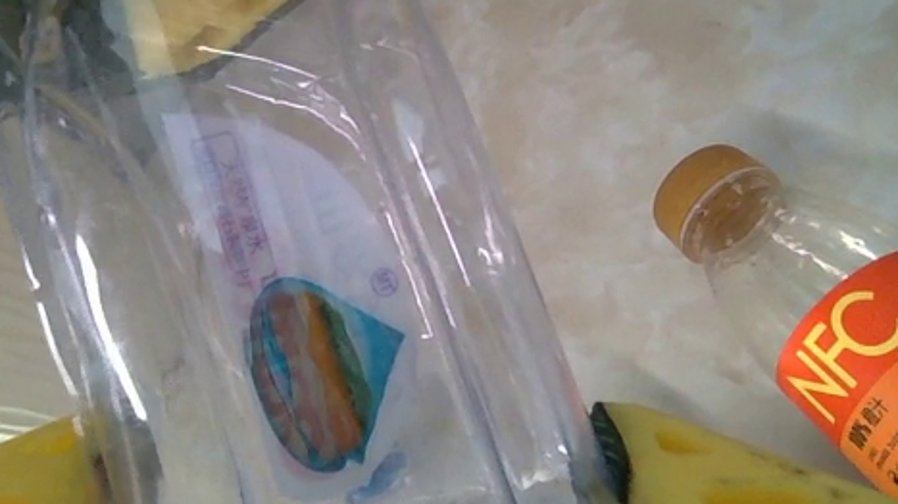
Which way, right or left, must a person slide the orange-labelled bottle at (856, 314) in this image to put it in line with the gripper?
left
Would the orange-label bottle at (877, 366) need to travel left to come in line with the gripper, which stays still?
yes
If the gripper moves 200 millimetres forward, will its fingertips undershoot the orange-label bottle at (877, 366)?
no
